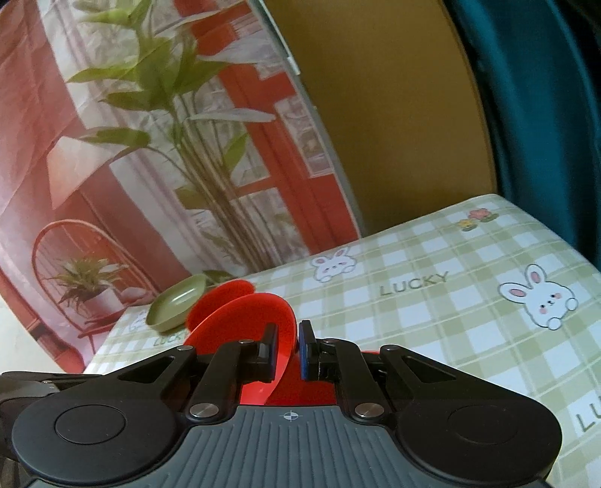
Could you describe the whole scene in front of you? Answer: My black and grey gripper is in front of some red dishes on a table, with a green dish just behind them. The table has a green and white checked cover printed with white bunnies and the word LUCKY. Behind it are a backdrop showing a tall leafy plant and a red-framed window or door, a brown panel and a teal curtain.
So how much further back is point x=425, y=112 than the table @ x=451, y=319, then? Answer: 14.2 centimeters.
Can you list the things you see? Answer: I see red dishes, a green dish, a table with a green and white checked cover, a printed backdrop with a plant, a brown panel, a teal curtain and my gripper.
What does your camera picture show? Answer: It shows my gripper near red dishes and a green dish on a table with a checked bunny-patterned cover, in front of a printed backdrop.
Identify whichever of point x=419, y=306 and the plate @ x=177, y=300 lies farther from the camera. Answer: The plate @ x=177, y=300.
